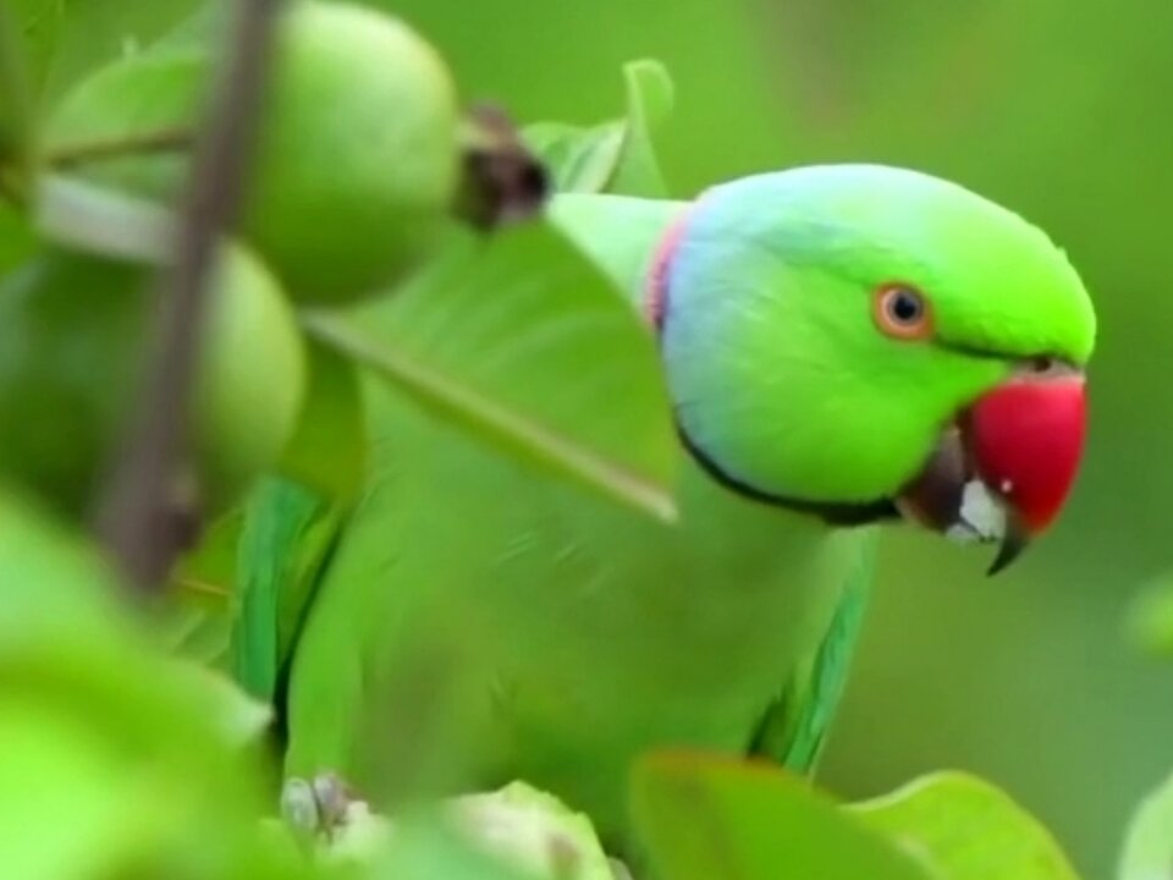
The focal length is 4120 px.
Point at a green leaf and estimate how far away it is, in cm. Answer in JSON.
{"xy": [527, 361], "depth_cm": 46.3}
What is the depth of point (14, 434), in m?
0.422
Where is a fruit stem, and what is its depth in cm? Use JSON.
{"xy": [120, 148], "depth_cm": 42.1}
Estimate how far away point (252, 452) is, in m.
0.411
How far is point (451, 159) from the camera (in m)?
0.428
